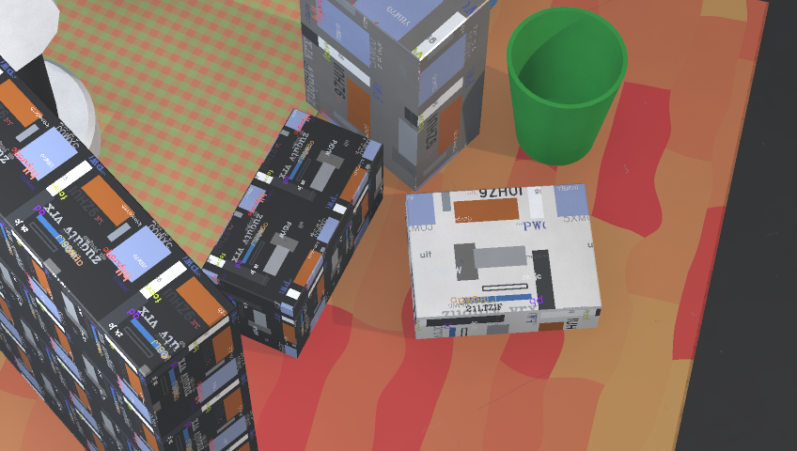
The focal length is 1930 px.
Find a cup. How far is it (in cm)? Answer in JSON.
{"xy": [563, 74], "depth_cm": 127.0}
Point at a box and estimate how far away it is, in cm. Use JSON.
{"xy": [297, 229], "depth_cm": 116.6}
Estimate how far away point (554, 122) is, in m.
1.21
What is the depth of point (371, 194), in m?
1.22
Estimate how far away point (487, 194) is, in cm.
122.1
